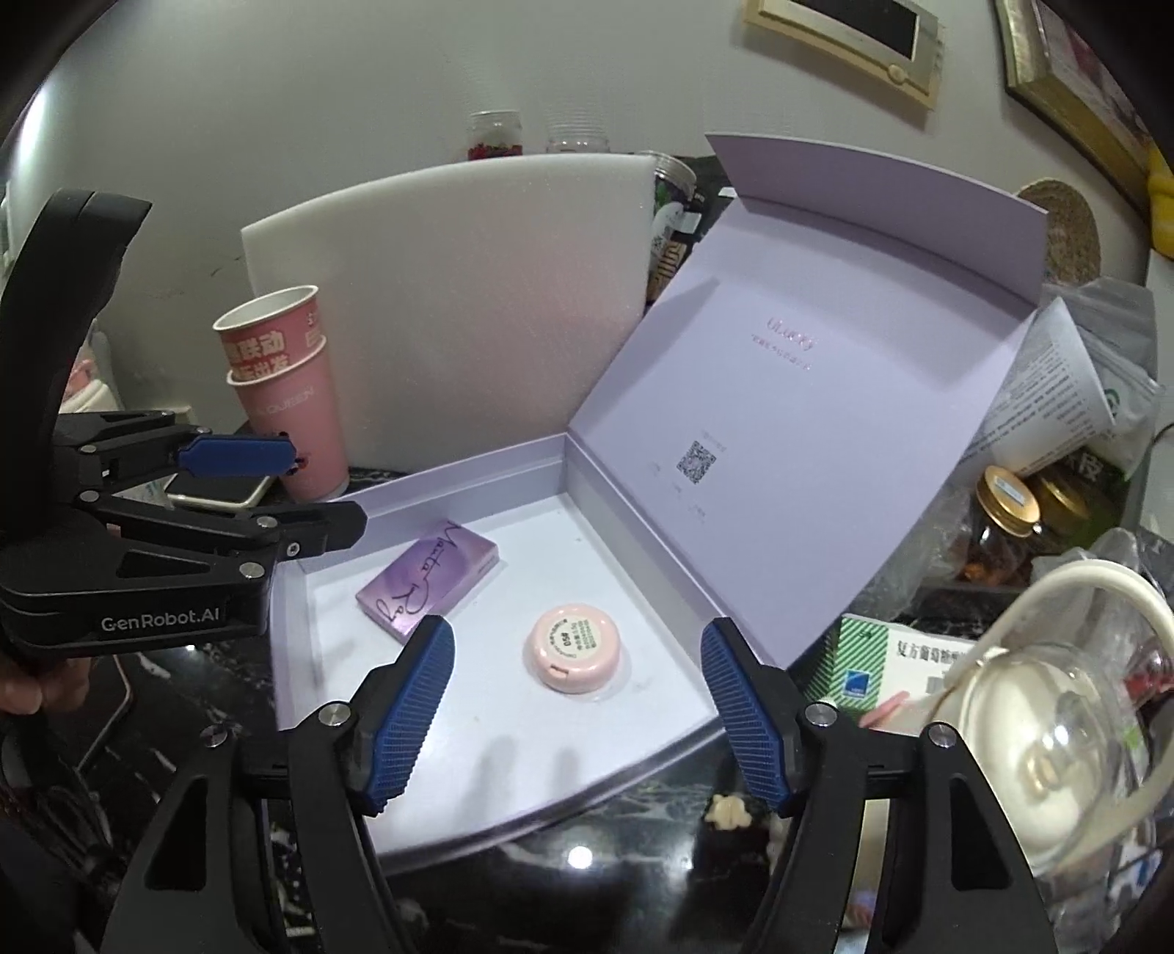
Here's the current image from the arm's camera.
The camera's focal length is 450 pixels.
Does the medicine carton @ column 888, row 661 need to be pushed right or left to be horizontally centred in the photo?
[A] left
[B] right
[A]
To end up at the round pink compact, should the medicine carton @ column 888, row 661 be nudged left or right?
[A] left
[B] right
[A]
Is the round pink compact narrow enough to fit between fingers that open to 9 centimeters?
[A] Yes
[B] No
[A]
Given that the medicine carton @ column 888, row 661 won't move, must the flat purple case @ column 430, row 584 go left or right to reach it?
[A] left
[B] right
[B]
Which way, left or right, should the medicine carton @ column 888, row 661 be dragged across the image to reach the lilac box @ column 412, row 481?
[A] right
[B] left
[B]
